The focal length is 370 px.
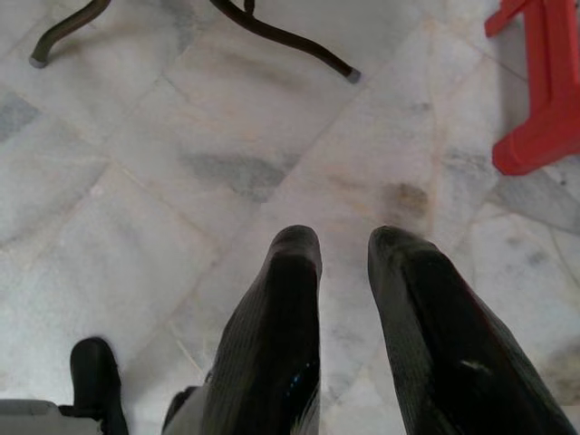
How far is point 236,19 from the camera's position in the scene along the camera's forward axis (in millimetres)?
574

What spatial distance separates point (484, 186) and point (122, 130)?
708 mm

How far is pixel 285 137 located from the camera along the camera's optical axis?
0.707 m

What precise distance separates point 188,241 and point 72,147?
293 millimetres

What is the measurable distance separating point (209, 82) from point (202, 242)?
0.317m

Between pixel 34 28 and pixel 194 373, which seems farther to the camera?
pixel 34 28

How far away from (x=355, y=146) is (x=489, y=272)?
0.344 m

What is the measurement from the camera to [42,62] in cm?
71.0

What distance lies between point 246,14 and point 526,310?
71.2cm

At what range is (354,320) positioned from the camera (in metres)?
0.653

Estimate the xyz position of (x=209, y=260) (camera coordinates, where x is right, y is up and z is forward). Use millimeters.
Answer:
(-148, -84, 662)

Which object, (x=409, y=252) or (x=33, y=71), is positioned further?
(x=33, y=71)

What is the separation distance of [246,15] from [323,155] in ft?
0.896

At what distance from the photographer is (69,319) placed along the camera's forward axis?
0.637 m

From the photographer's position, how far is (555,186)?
2.317 ft

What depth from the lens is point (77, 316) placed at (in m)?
0.638

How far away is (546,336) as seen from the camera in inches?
26.07

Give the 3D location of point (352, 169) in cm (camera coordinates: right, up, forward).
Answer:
(11.7, 8.5, 70.0)

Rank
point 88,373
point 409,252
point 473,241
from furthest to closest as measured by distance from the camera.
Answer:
point 473,241 → point 88,373 → point 409,252

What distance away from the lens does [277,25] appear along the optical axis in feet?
2.462

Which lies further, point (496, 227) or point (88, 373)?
point (496, 227)

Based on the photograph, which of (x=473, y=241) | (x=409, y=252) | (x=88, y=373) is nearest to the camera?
(x=409, y=252)

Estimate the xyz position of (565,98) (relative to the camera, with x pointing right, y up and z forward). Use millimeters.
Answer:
(421, 179, 561)
